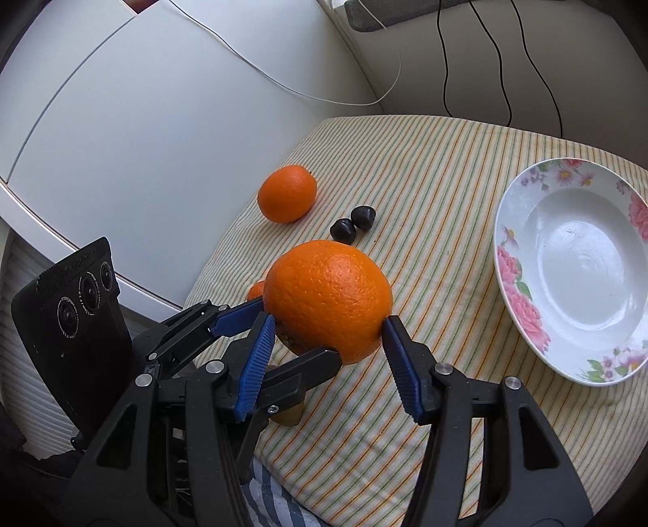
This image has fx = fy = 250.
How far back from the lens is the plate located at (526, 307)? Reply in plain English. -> The plate located at (526, 307) sits 110 millimetres from the camera.
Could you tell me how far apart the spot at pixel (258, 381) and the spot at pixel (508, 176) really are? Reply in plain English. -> Between the spot at pixel (258, 381) and the spot at pixel (508, 176), the distance is 258 millimetres.
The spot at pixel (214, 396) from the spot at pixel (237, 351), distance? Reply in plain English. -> Straight-line distance, the spot at pixel (214, 396) to the spot at pixel (237, 351): 24 millimetres.
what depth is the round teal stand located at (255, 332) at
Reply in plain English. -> I don't see the round teal stand anywhere in the frame.
